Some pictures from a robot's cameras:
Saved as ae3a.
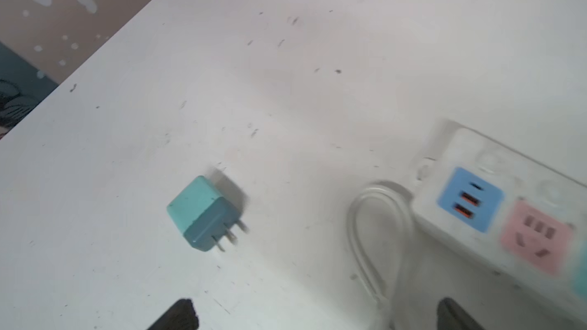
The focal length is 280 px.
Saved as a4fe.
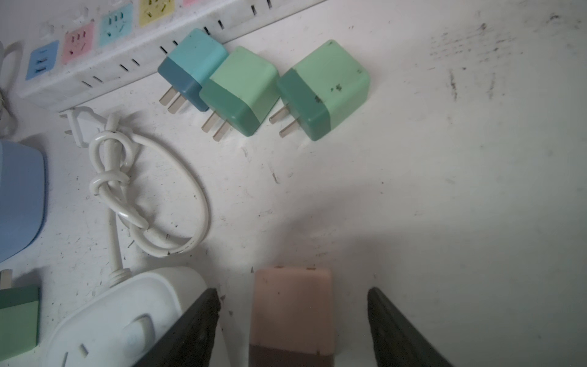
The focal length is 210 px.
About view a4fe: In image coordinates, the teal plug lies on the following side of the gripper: left.
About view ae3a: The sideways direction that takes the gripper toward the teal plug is left.
